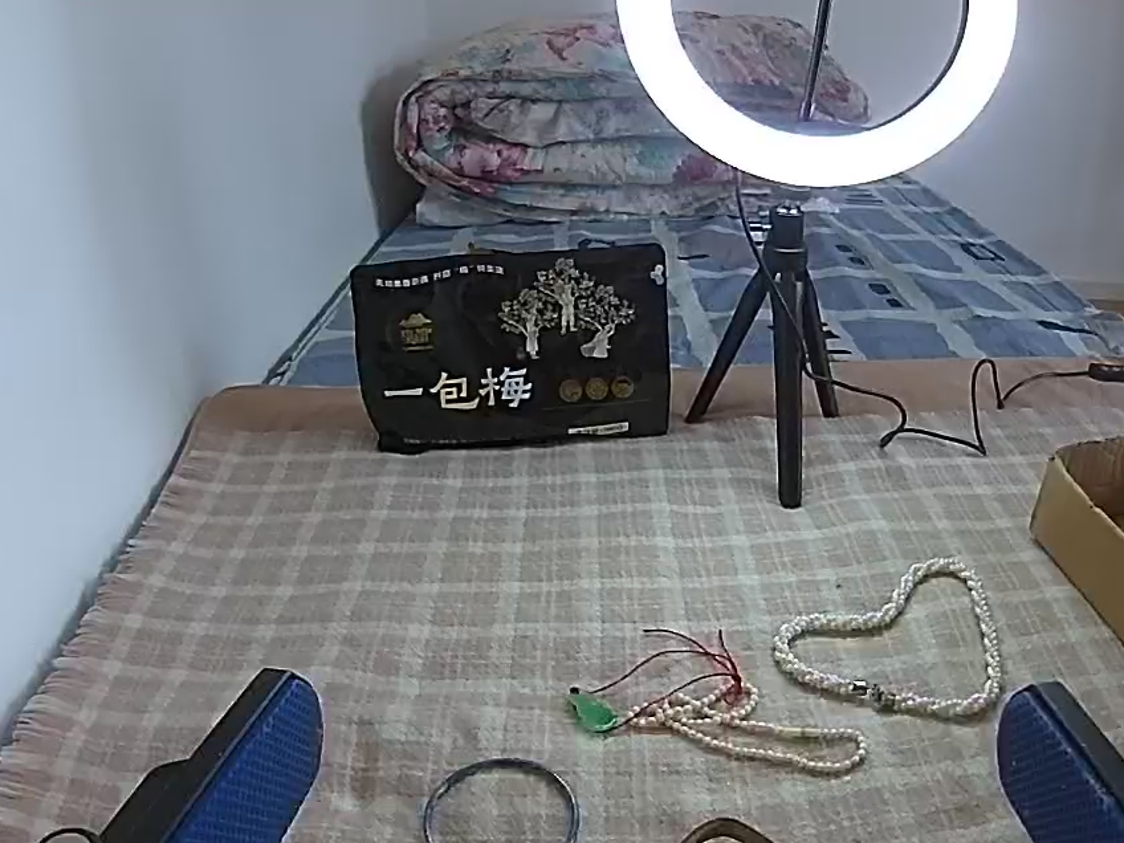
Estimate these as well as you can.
d(the pale tree drawing seen at x=601, y=309, the tripod seen at x=785, y=268):
140 mm.
length (the black bag seen at x=468, y=345):
236 mm.
the black bag seen at x=468, y=345 width:
144 mm.
the pale tree drawing seen at x=601, y=309 depth (from camera):
601 mm.
